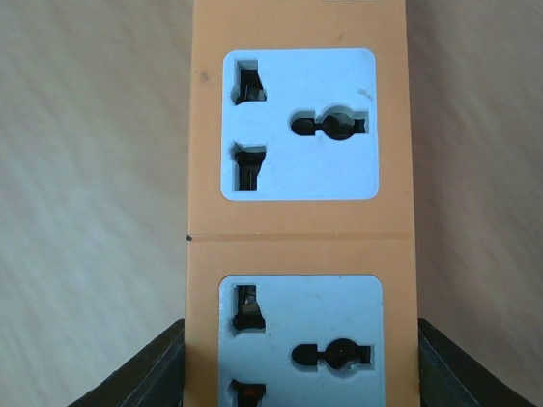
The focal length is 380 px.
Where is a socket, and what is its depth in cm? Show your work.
Location: (303, 378)
Endpoints: (218, 357), (383, 357)
Size in the image = 383 - 218 = 165 px
True size ≈ 3.3 cm
Depth = focal length × true size / size in the image = 380 × 3.3 / 165 = 7.6 cm
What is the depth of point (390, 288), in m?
0.078
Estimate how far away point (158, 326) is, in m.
0.108
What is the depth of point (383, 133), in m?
0.082
